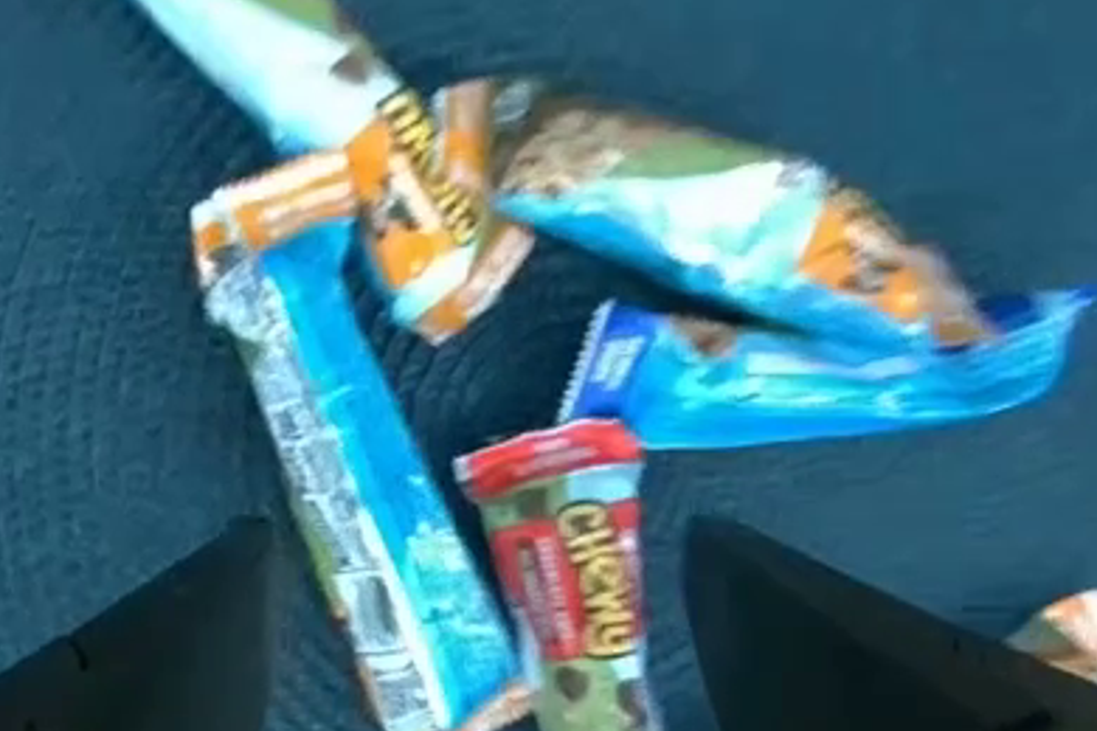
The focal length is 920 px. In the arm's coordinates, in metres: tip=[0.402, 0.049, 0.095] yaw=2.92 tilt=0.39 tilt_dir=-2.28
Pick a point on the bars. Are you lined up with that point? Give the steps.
Bars: at (479, 723)
Going straight down, the gripper lands at: (398, 490)
Offset right in the picture ≈ 0.021 m
Offset up in the picture ≈ -0.055 m
Picture right, in the arm's axes = (cos(yaw), sin(yaw)) = (cos(2.92), sin(2.92)) = (-0.976, 0.220)
Picture up, in the arm's axes = (-sin(yaw), cos(yaw)) = (-0.220, -0.976)
Move = offset right * picture right + offset up * picture up = 0.021 * (-0.976, 0.220) + (-0.055) * (-0.220, -0.976) = (-0.008, 0.058) m
Goal = tip + move = (0.402, 0.049) + (-0.008, 0.058) = (0.394, 0.107) m
Length of the move = sqrt((-0.008)^2 + 0.058^2) = 0.059 m
Lined up (within 0.02 m)? 0.059 >= 0.02, so no
